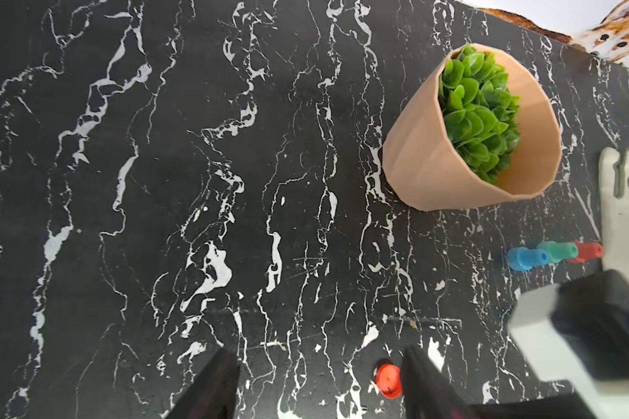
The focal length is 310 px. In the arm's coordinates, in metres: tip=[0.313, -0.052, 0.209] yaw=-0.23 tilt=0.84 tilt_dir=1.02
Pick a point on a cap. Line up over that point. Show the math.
Cap: pixel (388, 380)
Going straight down, the gripper lands at: (251, 321)
Error right in the picture: about 0.130 m
Error up in the picture: about -0.052 m
Picture right, in the arm's axes = (cos(yaw), sin(yaw)) = (cos(-0.23), sin(-0.23)) = (0.974, -0.228)
Picture up, in the arm's axes = (-sin(yaw), cos(yaw)) = (0.228, 0.974)
Move = error right * picture right + error up * picture up = 0.130 * (0.974, -0.228) + (-0.052) * (0.228, 0.974) = (0.115, -0.080) m
Target = tip + move = (0.313, -0.052) + (0.115, -0.080) = (0.428, -0.132) m
Length of the move = sqrt(0.115^2 + (-0.080)^2) = 0.140 m
Lined up already (within 0.02 m)? 0.140 >= 0.02, so no
